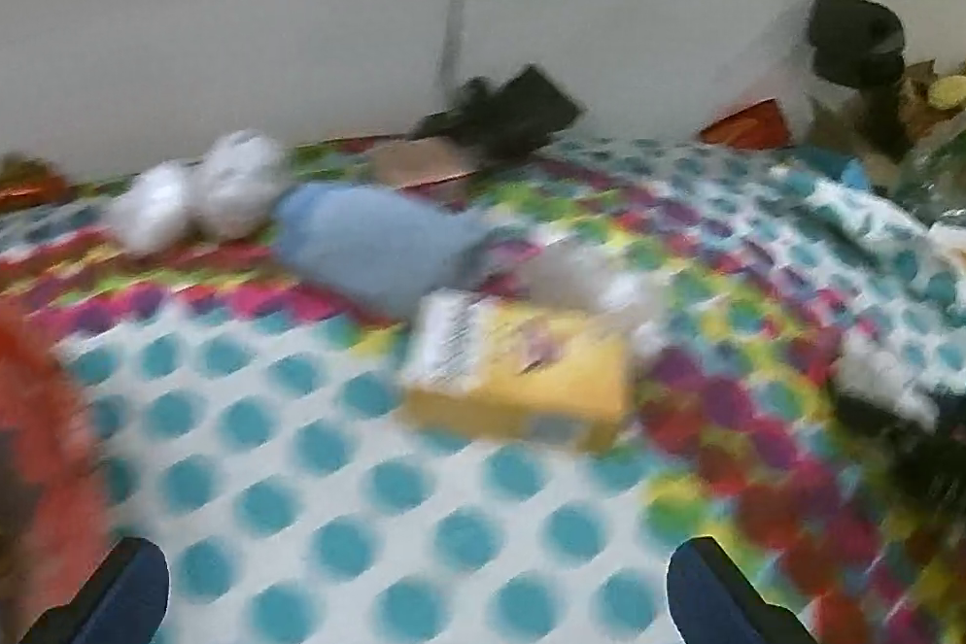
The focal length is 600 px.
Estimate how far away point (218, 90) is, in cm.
34.9
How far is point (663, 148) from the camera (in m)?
0.409
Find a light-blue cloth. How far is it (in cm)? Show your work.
Pixel: (380, 247)
Endpoints: (276, 218), (478, 279)
Apparent span = √((478 - 276)² + (279 - 218)²) = 211 px
Actual span ≈ 10.0 cm
Depth = focal length · actual span / apparent span = 600 · 10.0 / 211 = 28.4 cm
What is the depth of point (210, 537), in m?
0.209
